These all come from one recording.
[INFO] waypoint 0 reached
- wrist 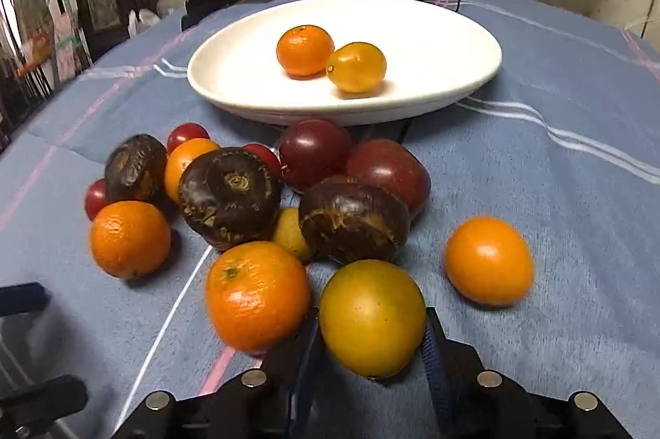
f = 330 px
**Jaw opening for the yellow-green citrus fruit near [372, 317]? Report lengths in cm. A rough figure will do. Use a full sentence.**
The width of the yellow-green citrus fruit near [372, 317] is 4 cm.

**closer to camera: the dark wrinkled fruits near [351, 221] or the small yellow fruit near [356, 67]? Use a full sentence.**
For the dark wrinkled fruits near [351, 221] versus the small yellow fruit near [356, 67], closer to the camera is the dark wrinkled fruits.

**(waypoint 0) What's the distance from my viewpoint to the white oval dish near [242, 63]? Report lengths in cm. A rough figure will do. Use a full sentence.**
The camera is separated from the white oval dish near [242, 63] by 26 cm.

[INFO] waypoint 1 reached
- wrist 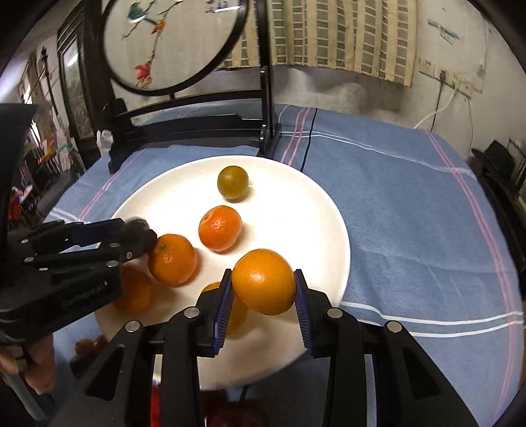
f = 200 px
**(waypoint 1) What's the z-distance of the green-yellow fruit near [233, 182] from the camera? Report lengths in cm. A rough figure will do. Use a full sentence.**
The range from the camera to the green-yellow fruit near [233, 182] is 22 cm.

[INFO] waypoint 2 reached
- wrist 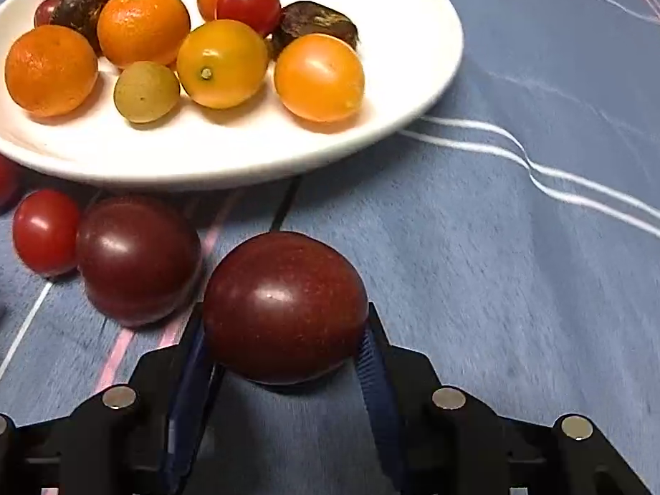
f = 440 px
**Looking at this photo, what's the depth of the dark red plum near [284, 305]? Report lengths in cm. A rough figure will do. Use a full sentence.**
From the lens, the dark red plum near [284, 305] is about 9 cm away.

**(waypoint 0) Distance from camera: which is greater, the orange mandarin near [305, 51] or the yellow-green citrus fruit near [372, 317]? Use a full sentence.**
Checking the orange mandarin near [305, 51] against the yellow-green citrus fruit near [372, 317], the farther from the camera turns out to be the orange mandarin.

